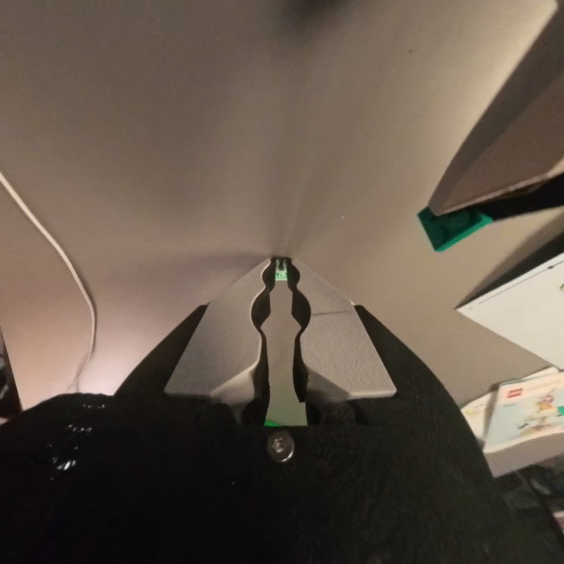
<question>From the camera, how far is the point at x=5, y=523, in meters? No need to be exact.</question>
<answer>Seen from the camera, the point at x=5, y=523 lies at a depth of 0.07 meters.</answer>
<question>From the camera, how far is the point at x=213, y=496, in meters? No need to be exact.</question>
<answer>Seen from the camera, the point at x=213, y=496 lies at a depth of 0.04 meters.</answer>
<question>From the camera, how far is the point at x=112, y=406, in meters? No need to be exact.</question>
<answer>Seen from the camera, the point at x=112, y=406 lies at a depth of 0.06 meters.</answer>
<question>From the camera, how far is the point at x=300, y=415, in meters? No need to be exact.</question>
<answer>Seen from the camera, the point at x=300, y=415 lies at a depth of 0.28 meters.</answer>
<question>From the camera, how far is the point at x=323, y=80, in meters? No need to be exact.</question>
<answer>Seen from the camera, the point at x=323, y=80 lies at a depth of 0.10 meters.</answer>
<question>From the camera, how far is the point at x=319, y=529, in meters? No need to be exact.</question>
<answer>Seen from the camera, the point at x=319, y=529 lies at a depth of 0.04 meters.</answer>
